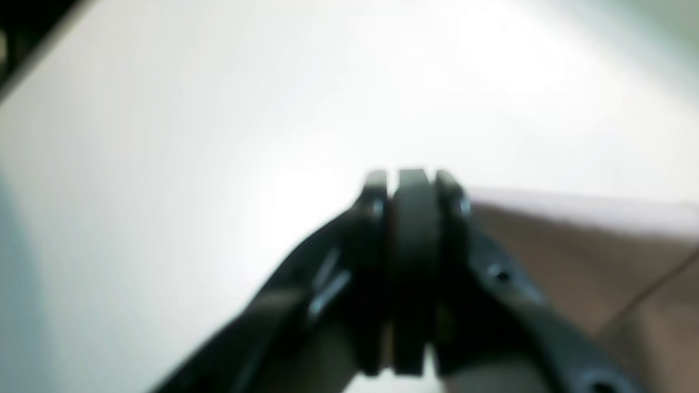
I want to know how far point (548,28) is from the camera.
Answer:
approximately 62.9 cm
Is the distance from the camera to point (72,141) greater than the distance to point (318,10)? True or false?
Answer:
false
Between point (106,48) and point (29,235), what's closest to the camera?
Answer:
point (29,235)
Distance of point (685,62) from camera < 32 cm? True or false?
Answer:
false
Where along the depth axis is point (382,18), counting from the camera?
Answer:
approximately 52.0 cm
how far is it point (318,10) to point (382,18)
Answer:
approximately 6.9 cm
